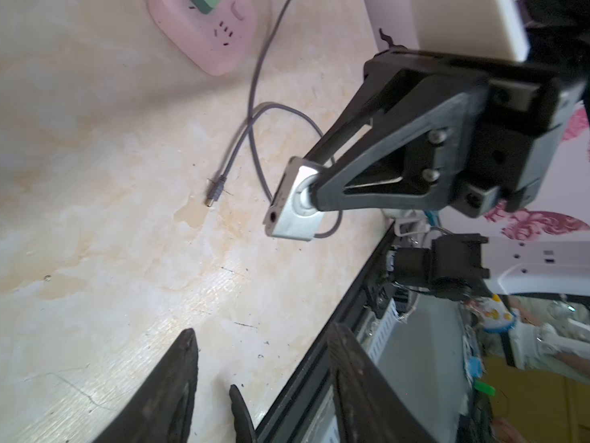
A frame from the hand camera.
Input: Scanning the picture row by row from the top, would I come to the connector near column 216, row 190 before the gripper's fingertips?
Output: yes
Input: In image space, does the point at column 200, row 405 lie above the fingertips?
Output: no
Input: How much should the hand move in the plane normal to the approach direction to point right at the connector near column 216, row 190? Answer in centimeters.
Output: left 4.4 and down 3.1
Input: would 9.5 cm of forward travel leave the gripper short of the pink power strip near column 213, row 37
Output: yes
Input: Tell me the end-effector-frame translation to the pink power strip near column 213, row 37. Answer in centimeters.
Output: left 4.6, up 9.5 and forward 23.5
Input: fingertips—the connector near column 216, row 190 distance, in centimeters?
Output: 18.3
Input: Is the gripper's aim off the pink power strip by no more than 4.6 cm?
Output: no
